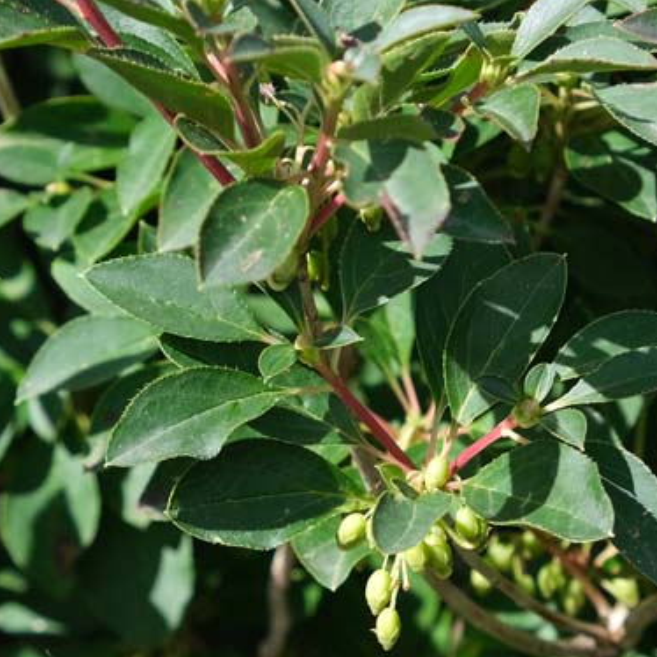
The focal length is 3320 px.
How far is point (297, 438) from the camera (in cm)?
62.2
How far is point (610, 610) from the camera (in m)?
0.698
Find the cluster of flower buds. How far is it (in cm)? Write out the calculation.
Pixel: (417, 552)
Endpoints: (375, 635), (448, 462)
Apparent size = √((448 - 375)² + (635 - 462)²) = 188 px
True size ≈ 3.4 cm
Distance = focal length · true size / apparent size = 3320 · 3.4 / 188 = 60.0 cm
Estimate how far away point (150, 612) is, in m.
0.727
